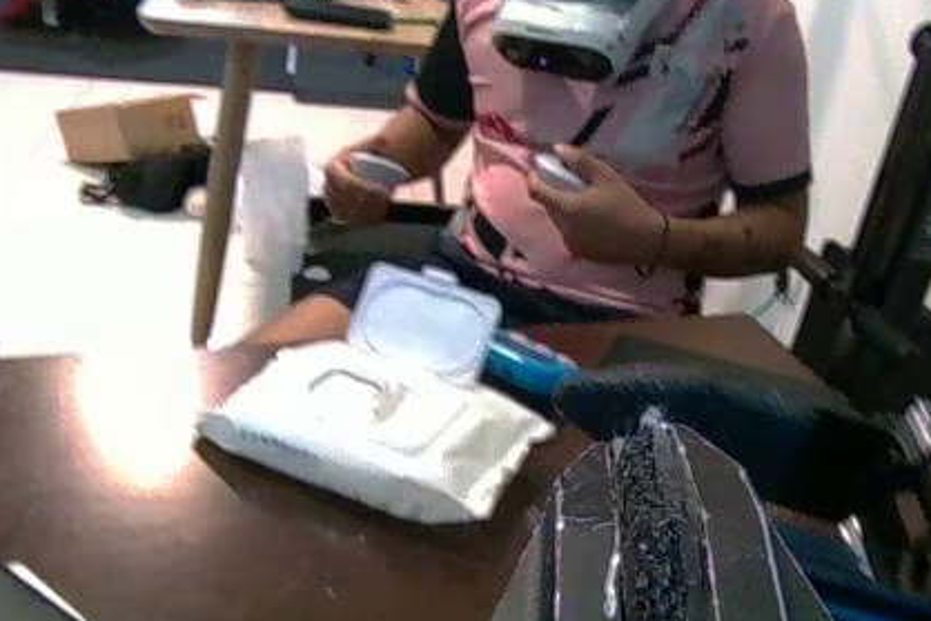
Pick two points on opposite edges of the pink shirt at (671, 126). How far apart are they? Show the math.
Real size: about 35.7 cm
Endpoints: (473, 131), (807, 124)
Size in the image = sqrt((807 - 473)^2 + (131 - 124)^2) = 334 px
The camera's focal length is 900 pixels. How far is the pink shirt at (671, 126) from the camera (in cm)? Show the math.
Depth = focal length * real size / size in the image = 900 * 35.7 / 334 = 96.2 cm
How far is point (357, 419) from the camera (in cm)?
44.9
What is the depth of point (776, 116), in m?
0.922
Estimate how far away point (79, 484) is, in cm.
42.1
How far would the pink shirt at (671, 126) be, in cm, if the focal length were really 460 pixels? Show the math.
Depth = focal length * real size / size in the image = 460 * 35.7 / 334 = 49.2 cm
